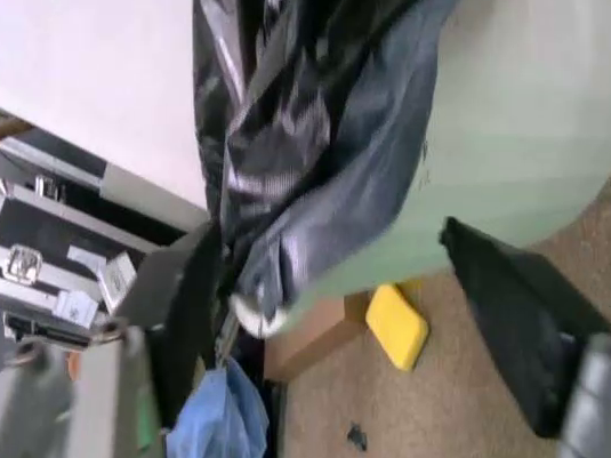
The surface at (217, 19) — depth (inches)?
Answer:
Around 11.1in.
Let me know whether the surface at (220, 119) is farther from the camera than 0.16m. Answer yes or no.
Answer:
Yes.
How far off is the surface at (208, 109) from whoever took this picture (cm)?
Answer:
It's about 32.8cm away.
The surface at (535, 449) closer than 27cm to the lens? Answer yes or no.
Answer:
No.
